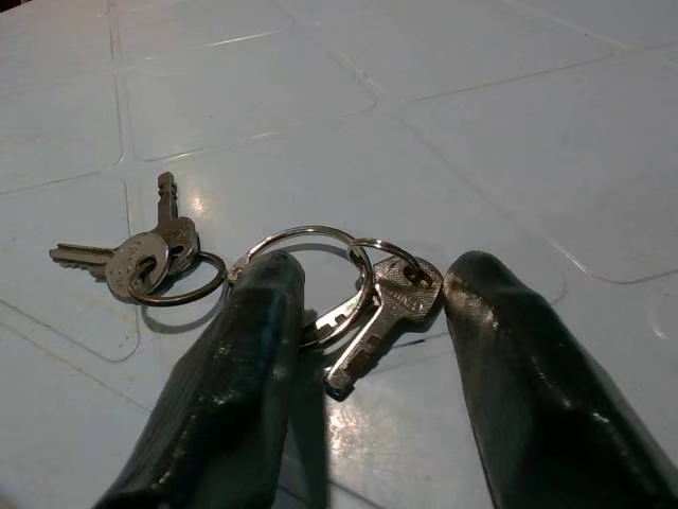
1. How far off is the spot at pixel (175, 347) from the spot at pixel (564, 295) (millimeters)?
103
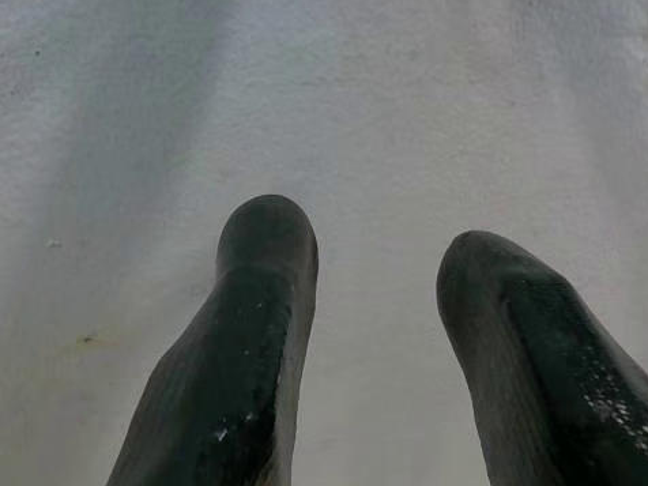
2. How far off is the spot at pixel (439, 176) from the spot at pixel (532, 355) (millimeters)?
222
